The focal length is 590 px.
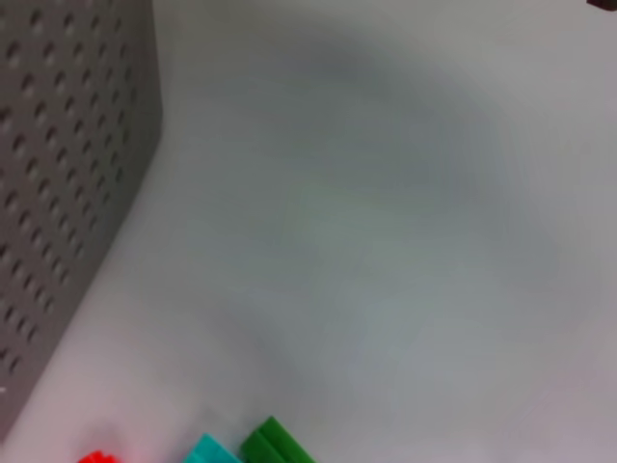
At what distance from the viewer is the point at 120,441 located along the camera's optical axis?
0.672ft

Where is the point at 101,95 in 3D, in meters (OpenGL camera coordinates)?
(-0.059, 0.041, -0.173)

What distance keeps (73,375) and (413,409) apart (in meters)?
0.124

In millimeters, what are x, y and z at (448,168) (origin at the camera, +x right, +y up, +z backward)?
(66, 30, -265)

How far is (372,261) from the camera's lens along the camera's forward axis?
0.242 metres

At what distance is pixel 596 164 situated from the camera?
10.84 inches

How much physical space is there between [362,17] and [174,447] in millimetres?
218

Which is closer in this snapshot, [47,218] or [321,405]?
[47,218]

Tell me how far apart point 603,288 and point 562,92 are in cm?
10.3

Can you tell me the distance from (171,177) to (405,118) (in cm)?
11.1

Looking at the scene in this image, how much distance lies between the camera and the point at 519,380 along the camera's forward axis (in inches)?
8.98

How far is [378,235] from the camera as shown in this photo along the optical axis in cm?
24.7

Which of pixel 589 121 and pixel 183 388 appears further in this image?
pixel 589 121

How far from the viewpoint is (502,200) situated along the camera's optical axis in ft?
0.857

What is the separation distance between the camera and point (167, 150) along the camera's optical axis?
253 mm

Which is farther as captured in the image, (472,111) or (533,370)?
(472,111)

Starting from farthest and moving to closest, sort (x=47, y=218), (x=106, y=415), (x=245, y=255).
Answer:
(x=245, y=255)
(x=106, y=415)
(x=47, y=218)

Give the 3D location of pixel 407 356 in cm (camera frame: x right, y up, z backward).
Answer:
(4.1, -4.7, -22.7)

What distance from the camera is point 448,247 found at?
9.78 inches

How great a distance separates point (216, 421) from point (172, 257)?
0.215 feet

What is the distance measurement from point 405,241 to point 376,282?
23 mm

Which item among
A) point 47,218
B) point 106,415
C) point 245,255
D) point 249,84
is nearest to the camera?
point 47,218

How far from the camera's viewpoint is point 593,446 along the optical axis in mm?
221
